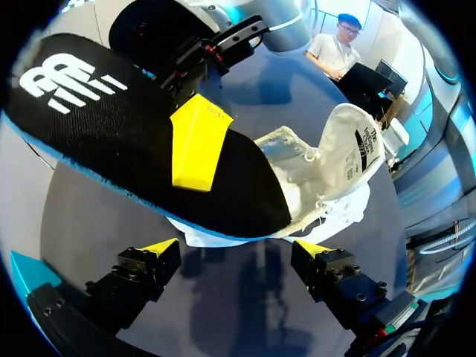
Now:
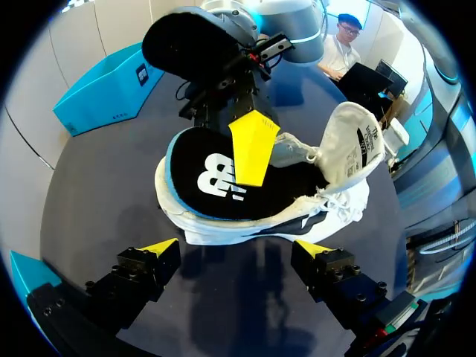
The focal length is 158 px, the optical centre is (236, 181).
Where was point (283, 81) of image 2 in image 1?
[283, 81]
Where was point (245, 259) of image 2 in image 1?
[244, 259]
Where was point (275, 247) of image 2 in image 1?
[275, 247]
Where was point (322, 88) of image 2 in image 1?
[321, 87]
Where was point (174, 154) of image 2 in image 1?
moved
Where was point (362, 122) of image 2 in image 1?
[360, 124]
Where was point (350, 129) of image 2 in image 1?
[348, 131]
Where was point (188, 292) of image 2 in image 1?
[188, 292]
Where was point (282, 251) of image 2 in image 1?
[282, 252]
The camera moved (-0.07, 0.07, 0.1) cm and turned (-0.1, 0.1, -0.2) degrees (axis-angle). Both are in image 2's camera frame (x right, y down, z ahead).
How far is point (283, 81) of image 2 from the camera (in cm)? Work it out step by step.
In image 1: (283, 81)
Lens distortion: too large to triangulate
Depth by eye ≈ 39.7 cm
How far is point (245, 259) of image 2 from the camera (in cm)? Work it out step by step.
In image 1: (244, 259)
Lens distortion: too large to triangulate
Depth by eye ≈ 18.8 cm
